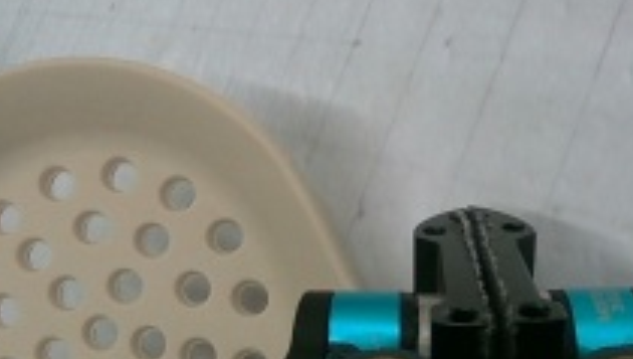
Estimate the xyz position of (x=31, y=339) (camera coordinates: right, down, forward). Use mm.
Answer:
(-59, 34, 144)

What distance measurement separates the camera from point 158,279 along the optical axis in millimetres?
131

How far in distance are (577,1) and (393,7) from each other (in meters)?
0.043

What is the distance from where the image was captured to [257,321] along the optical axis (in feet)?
0.409

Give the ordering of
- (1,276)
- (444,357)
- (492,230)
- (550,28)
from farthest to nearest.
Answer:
(1,276), (550,28), (492,230), (444,357)

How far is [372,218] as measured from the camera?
0.129 metres

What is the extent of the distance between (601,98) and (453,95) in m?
0.029

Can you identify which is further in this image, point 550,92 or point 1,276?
point 1,276

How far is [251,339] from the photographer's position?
0.410 ft

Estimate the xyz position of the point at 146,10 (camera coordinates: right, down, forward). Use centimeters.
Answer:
(-5.3, -5.3, 22.2)

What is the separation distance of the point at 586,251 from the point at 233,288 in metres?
0.065

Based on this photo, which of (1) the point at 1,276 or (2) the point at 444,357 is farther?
(1) the point at 1,276

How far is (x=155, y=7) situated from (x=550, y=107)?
0.147 metres

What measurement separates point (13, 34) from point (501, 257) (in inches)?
10.67

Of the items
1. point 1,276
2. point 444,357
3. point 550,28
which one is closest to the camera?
point 444,357

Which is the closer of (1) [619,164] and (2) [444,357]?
(2) [444,357]

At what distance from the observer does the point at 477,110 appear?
0.392ft

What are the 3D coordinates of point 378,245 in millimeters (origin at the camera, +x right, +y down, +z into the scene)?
(12, 12, 122)

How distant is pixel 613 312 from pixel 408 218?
55mm

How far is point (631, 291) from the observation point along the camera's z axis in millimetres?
81

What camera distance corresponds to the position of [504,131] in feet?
0.374

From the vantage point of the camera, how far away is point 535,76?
0.113 metres

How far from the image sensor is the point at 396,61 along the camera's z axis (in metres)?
0.138
